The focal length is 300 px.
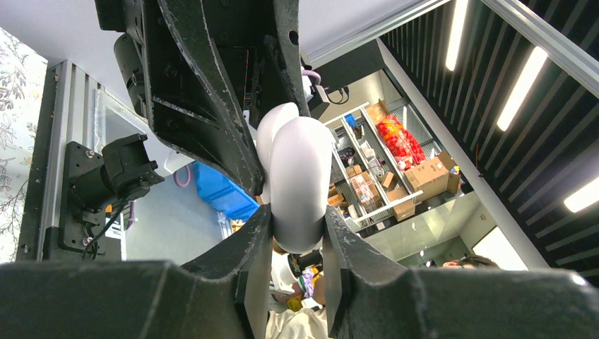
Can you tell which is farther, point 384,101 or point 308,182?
point 384,101

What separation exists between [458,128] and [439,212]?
3.778ft

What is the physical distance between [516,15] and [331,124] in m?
3.705

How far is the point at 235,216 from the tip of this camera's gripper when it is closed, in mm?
909

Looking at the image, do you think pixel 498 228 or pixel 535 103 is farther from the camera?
pixel 498 228

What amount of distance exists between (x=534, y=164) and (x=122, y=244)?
3689 mm

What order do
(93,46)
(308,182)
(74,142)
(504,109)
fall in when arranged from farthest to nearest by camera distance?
(504,109)
(93,46)
(74,142)
(308,182)

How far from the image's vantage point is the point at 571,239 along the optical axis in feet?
9.768

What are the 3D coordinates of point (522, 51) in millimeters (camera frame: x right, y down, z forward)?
(1856, -1019, 2517)

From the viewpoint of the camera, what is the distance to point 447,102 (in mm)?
4020

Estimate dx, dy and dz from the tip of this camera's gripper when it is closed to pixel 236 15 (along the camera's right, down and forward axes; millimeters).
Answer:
(-35, -108, 23)

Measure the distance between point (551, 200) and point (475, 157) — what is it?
42.44 inches

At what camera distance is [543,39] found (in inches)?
25.96

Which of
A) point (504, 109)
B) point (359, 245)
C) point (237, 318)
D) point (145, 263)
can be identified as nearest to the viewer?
point (145, 263)

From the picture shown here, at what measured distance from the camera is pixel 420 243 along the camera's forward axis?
447.3 centimetres

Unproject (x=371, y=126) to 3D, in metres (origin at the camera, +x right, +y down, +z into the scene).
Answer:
(0.978, -0.633, 4.188)

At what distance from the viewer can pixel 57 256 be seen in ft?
1.364

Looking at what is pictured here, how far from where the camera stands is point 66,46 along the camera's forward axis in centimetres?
60.1

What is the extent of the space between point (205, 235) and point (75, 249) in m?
0.395

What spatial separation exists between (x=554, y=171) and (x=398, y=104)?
84.96 inches

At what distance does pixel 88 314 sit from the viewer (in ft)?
0.099

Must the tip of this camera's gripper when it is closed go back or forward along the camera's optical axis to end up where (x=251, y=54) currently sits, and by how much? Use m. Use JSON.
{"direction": "forward", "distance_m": 0.038}

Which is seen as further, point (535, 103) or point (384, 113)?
point (384, 113)

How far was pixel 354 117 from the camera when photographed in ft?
14.252

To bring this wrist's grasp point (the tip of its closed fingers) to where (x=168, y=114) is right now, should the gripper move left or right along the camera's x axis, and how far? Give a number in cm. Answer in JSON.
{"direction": "left", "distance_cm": 7.2}

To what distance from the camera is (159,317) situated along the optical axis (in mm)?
34

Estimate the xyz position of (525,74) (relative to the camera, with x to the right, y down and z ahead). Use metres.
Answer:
(1.865, -0.814, 2.489)
